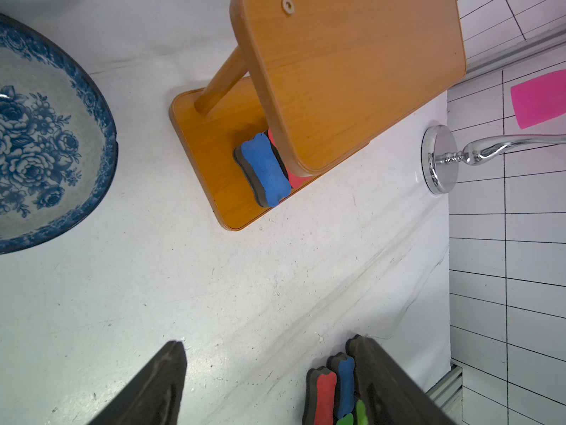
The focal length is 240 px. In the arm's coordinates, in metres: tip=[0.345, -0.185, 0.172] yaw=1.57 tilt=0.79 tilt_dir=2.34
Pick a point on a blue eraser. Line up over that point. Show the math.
Blue eraser: at (255, 158)
Going straight down, the gripper lands at: (165, 279)
Gap right in the image ≈ 0.078 m
Gap up in the image ≈ 0.110 m
Image right, in the arm's axes = (cos(yaw), sin(yaw)) = (cos(1.57), sin(1.57)) = (0.001, 1.000)
Image up, in the arm's axes = (-sin(yaw), cos(yaw)) = (-1.000, 0.001)
Move = gap right × image right + gap up × image up = 0.078 × (0.001, 1.000) + 0.110 × (-1.000, 0.001) = (-0.110, 0.078) m
Target = tip + move = (0.345, -0.185) + (-0.110, 0.078) = (0.235, -0.107) m
Length of the move = √((-0.110)² + 0.078²) = 0.135 m
Lined up before the move (within 0.02 m)? 0.135 ≥ 0.02, so no
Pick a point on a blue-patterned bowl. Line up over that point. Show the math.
Blue-patterned bowl: at (15, 146)
Going straight down, the gripper lands at: (165, 279)
Gap right in the image ≈ -0.100 m
Gap up in the image ≈ 0.097 m
Image right, in the arm's axes = (cos(yaw), sin(yaw)) = (cos(1.57), sin(1.57)) = (0.001, 1.000)
Image up, in the arm's axes = (-sin(yaw), cos(yaw)) = (-1.000, 0.001)
Move = gap right × image right + gap up × image up = -0.100 × (0.001, 1.000) + 0.097 × (-1.000, 0.001) = (-0.097, -0.100) m
Target = tip + move = (0.345, -0.185) + (-0.097, -0.100) = (0.248, -0.285) m
Length of the move = √((-0.097)² + (-0.100)²) = 0.139 m
Lined up before the move (within 0.02 m)? 0.139 ≥ 0.02, so no
